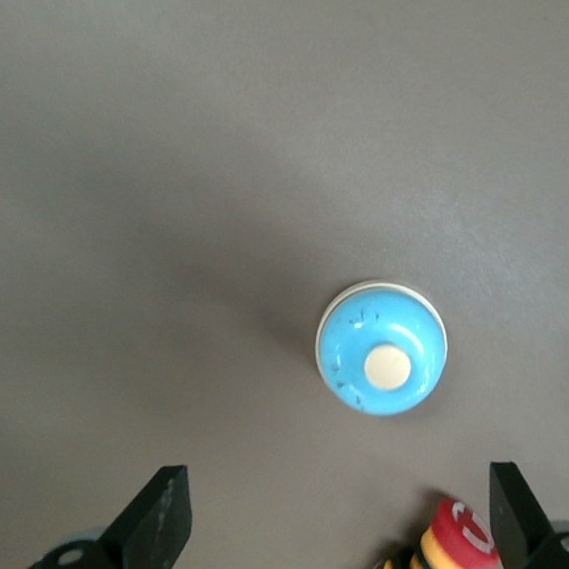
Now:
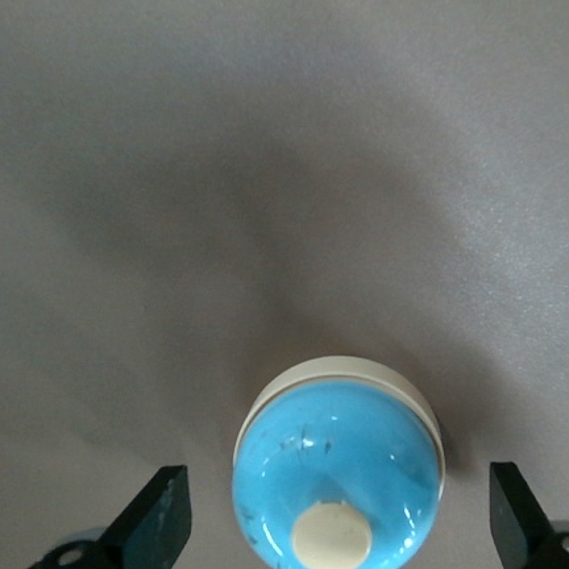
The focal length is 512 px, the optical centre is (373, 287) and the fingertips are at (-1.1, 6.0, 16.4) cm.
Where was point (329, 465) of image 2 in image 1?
[380, 326]
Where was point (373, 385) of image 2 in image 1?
[395, 289]
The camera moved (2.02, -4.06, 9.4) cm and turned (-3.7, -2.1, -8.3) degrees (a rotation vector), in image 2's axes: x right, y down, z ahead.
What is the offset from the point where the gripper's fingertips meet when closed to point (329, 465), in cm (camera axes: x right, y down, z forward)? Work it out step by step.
Match in image 1: (380, 326)
Lens distortion: small
Corrected for the turn = (380, 326) rotated by (3.7, 2.1, 8.3) degrees = (395, 295)
Parallax in y = 295 − 465 = -170 px
Pixels from centre = 295 − 287 = 8 px
Depth = (focal length × move down − pixels from centre × move ahead) / parallax = (512 × (-4.06) − 8 × 9.4) / (-170) = (-2078.72 − 75.2) / (-170) = -2153.92 / (-170) = 12.7 cm
Right of the camera = (x − centre x) × depth / focal length = (329 − 373) × 12.7 / 512 = -1.1 cm
Down from the camera = (y − centre y) × depth / focal length = (465 − 287) × 12.7 / 512 = 4.4 cm
From the fingertips = (right, down, depth) − fingertips = (-1.1, 4.4, 12.7) − (-1.1, 6.0, 16.4) = (0.0, -1.6, -3.7) cm
Between the fingers? no
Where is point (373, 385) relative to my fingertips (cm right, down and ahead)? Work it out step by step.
Match in image 1: (395, 289)
Lens distortion: small
Corrected for the turn = (395, 289) rotated by (3.7, 2.1, 8.3) degrees = (416, 261)
Parallax in y = 261 − 385 = -124 px
Pixels from centre = 261 − 287 = -26 px
Depth = (focal length × move down − pixels from centre × move ahead) / parallax = (512 × (-4.06) − (-26) × 9.4) / (-124) = (-2078.72 − (-244.4)) / (-124) = -1834.32 / (-124) = 14.8 cm
Right of the camera = (x − centre x) × depth / focal length = (373 − 373) × 14.8 / 512 = 0.0 cm
Down from the camera = (y − centre y) × depth / focal length = (385 − 287) × 14.8 / 512 = 2.8 cm
From the fingertips = (right, down, depth) − fingertips = (0.0, 2.8, 14.8) − (-1.1, 6.0, 16.4) = (1.1, -3.2, -1.6) cm
Between the fingers? no
